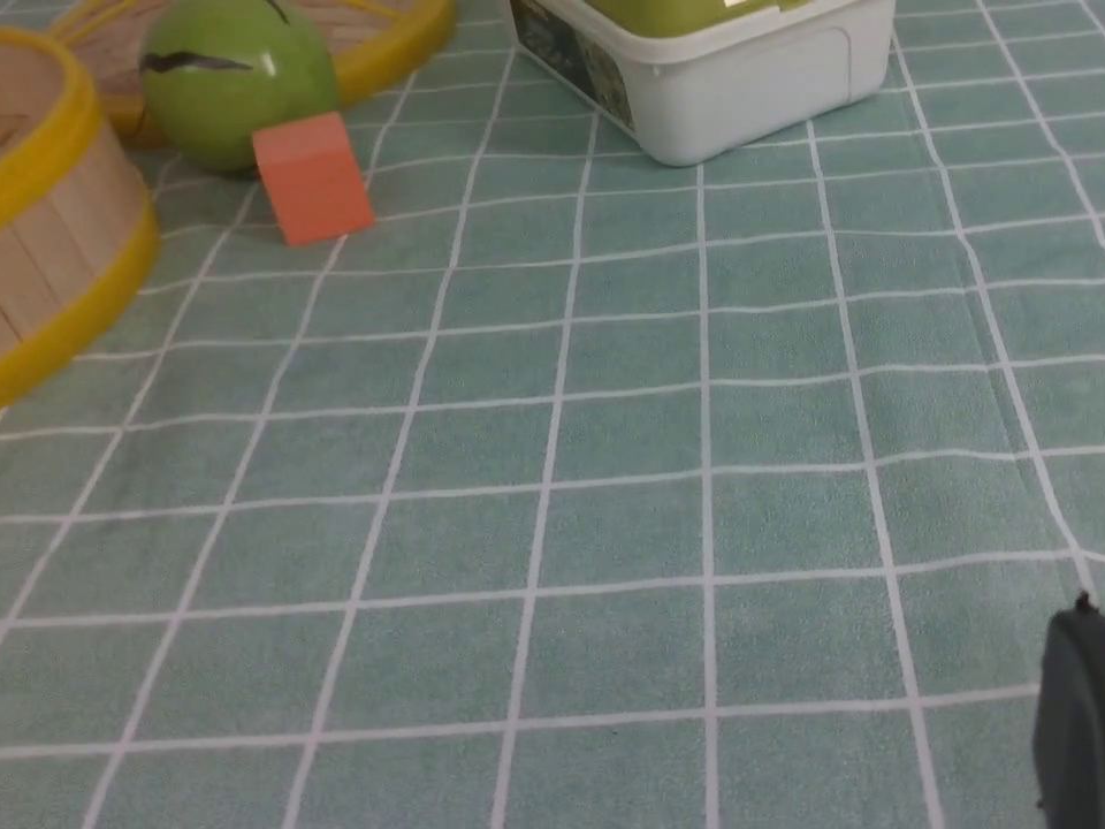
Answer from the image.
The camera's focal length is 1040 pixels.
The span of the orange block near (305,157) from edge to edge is 3.5 cm.
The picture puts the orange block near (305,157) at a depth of 39.3 cm.
